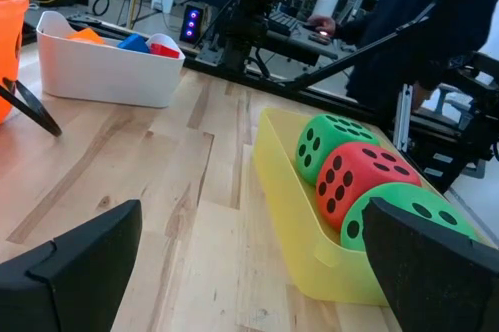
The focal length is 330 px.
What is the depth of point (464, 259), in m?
0.065
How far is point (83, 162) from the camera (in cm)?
33.7
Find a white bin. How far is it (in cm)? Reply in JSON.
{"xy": [96, 72], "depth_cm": 43.7}
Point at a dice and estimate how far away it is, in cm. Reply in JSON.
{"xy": [410, 197], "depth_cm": 28.1}
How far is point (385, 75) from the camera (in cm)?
74.0
